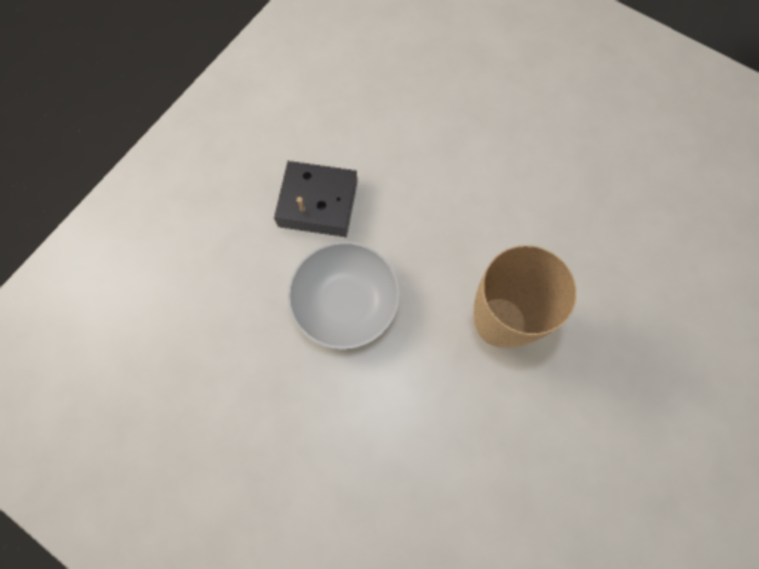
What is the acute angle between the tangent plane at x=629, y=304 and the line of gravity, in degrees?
roughly 90°
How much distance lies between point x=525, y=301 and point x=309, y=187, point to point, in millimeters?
roughly 318 mm
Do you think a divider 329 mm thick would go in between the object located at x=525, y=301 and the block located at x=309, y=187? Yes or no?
no
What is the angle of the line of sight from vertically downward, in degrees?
roughly 17°
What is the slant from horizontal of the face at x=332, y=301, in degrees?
roughly 0°
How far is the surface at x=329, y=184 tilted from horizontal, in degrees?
roughly 0°
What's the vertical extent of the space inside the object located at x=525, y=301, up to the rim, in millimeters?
roughly 148 mm
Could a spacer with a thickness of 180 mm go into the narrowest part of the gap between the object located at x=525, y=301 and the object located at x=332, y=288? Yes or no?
no
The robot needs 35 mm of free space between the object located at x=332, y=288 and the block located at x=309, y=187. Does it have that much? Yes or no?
no
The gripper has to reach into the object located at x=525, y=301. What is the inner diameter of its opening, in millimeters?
roughly 93 mm
